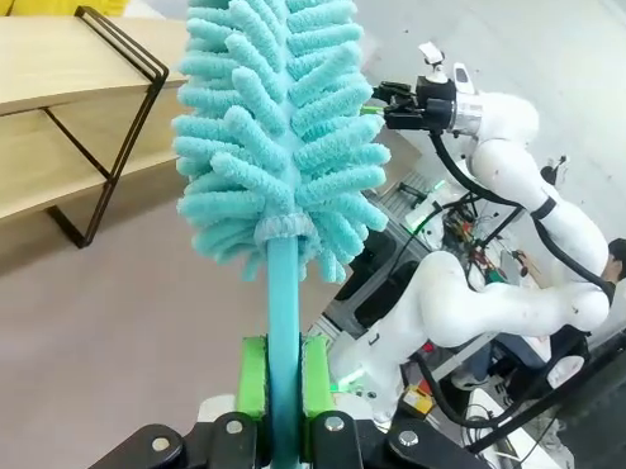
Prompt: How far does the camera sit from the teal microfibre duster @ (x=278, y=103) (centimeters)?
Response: It's 13.9 centimeters away.

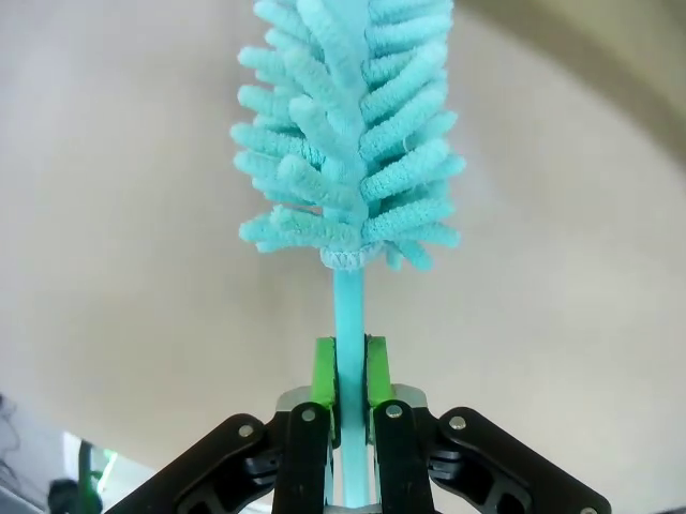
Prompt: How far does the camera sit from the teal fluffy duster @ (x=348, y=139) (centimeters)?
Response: It's 11.1 centimeters away.

